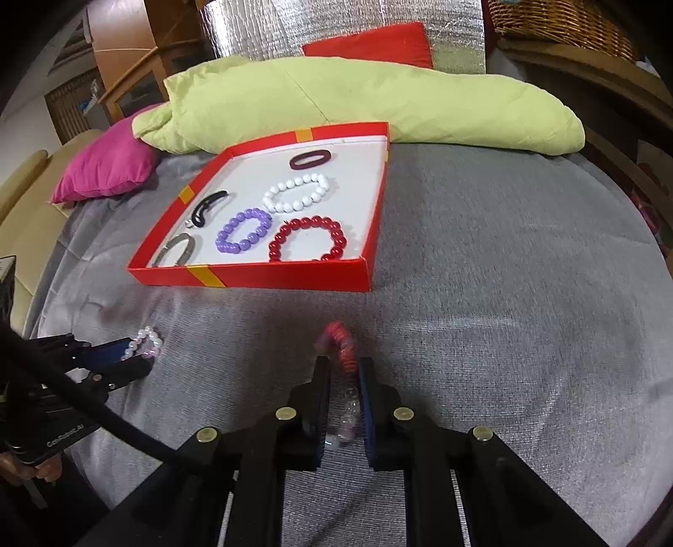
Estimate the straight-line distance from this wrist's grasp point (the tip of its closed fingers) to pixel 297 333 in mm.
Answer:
45

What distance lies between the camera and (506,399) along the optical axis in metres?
0.112

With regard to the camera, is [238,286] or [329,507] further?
[238,286]

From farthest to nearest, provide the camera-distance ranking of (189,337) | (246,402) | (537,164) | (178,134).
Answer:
1. (178,134)
2. (537,164)
3. (189,337)
4. (246,402)

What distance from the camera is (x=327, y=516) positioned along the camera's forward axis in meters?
0.096

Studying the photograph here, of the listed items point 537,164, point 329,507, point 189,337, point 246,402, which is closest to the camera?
point 329,507

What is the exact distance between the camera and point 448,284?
6.42 inches

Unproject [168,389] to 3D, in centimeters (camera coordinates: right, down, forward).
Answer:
(-12.7, 6.8, 15.0)

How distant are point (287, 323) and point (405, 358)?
0.078 m

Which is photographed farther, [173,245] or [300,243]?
[173,245]

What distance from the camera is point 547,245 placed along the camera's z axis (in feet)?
0.555

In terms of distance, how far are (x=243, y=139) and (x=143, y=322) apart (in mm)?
325

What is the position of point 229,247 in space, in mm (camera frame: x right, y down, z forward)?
(-100, -44, 213)

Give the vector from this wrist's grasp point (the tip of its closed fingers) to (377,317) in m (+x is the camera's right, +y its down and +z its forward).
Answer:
(0.022, -0.024, 0.028)

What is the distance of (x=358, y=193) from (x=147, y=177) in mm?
520

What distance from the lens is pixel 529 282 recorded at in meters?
0.152

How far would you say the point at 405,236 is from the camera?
0.641 ft

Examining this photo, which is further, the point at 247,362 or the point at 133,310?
the point at 133,310

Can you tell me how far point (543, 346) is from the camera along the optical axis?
123mm

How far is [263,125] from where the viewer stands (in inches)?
12.94

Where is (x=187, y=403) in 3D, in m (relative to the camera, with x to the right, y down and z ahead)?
(-0.104, 0.072, 0.142)

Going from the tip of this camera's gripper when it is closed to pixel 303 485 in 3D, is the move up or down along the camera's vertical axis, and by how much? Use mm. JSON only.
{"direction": "down", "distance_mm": 61}

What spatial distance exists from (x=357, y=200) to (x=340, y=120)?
18.7 cm

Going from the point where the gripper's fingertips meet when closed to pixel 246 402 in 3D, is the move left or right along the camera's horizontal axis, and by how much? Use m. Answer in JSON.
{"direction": "left", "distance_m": 0.057}

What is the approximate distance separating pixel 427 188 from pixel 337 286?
0.149m

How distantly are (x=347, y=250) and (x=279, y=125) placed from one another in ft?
0.934

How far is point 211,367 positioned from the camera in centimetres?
15.6
